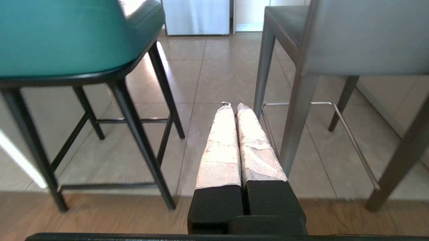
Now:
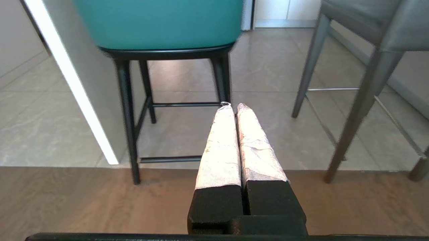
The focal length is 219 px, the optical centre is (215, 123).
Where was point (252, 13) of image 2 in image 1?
[231, 17]
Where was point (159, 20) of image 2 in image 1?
[2, 44]
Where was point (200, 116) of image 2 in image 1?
[152, 132]
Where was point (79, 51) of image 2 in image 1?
out of view
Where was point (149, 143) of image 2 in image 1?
[90, 163]
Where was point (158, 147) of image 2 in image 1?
[99, 167]
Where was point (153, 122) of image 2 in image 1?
[101, 138]
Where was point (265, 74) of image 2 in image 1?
[234, 83]
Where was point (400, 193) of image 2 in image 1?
[352, 227]
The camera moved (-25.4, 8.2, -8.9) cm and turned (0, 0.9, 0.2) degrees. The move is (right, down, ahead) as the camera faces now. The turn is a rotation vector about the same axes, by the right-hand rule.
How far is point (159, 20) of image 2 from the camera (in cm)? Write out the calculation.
In image 1: (2, 44)
Lens distortion: small
Without the rotation = (2, 44) rotated by (0, -0.9, -0.2) degrees = (-5, 44)
Disparity in x = -5 - 159 = -164 px
Pixels from centre = -5 - 215 = -220 px
Depth = (focal length · move right - pixels from centre · move ahead) / disparity = (219 · (-25.4) - (-220) · (-8.9)) / (-164) = (-5562.6 - 1958) / (-164) = -7520.6 / (-164) = 45.9 cm
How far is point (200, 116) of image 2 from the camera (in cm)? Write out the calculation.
In image 1: (152, 132)
Lens distortion: small
Without the rotation = (152, 132) rotated by (0, -0.9, -0.2) degrees = (148, 132)
Disparity in x = 148 - 200 = -52 px
Pixels from centre = 148 - 215 = -67 px
Depth = (focal length · move right - pixels from centre · move ahead) / disparity = (219 · (-25.4) - (-67) · (-8.9)) / (-52) = (-5562.6 - 596.3) / (-52) = -6158.9 / (-52) = 118.4 cm
